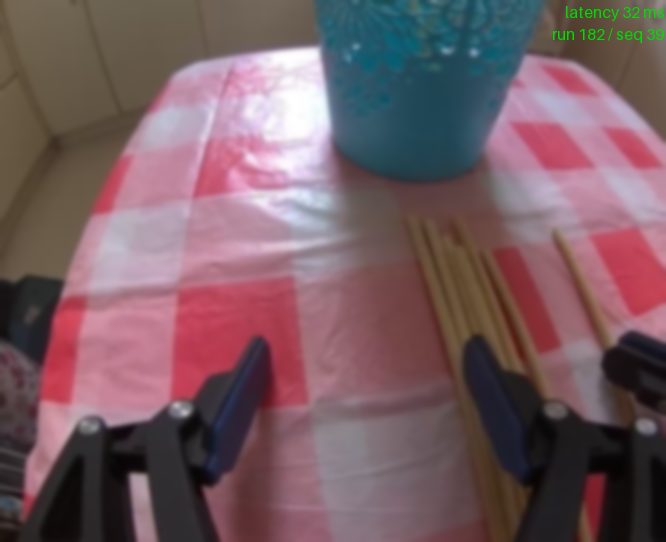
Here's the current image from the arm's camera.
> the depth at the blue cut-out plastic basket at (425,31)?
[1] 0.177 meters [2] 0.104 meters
[2]
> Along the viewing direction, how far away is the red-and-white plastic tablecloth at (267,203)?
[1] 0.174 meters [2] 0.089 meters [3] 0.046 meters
[1]
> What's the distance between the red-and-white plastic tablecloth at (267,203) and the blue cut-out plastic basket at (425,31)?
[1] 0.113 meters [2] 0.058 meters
[1]
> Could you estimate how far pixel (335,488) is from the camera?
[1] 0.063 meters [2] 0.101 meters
[2]
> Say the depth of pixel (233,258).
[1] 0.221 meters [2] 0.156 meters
[2]
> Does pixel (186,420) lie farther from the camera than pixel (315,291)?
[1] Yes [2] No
[2]
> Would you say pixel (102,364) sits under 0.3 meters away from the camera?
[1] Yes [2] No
[1]
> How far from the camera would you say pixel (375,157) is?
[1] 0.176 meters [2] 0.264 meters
[1]
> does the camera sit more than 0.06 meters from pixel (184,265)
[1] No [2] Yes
[2]
